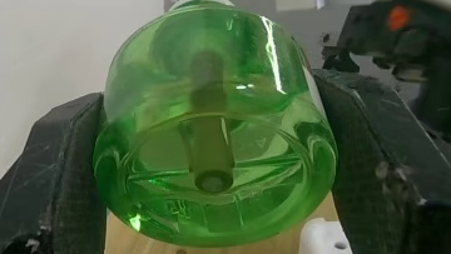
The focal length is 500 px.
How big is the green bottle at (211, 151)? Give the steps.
True size ~ 4.7 cm
Edge pixels: (166, 14), (242, 242)
Size in the image = sqrt((242 - 166)**2 + (242 - 14)**2) = 240 px
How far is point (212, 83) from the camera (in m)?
0.082
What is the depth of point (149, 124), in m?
0.081
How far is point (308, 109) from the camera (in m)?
0.082
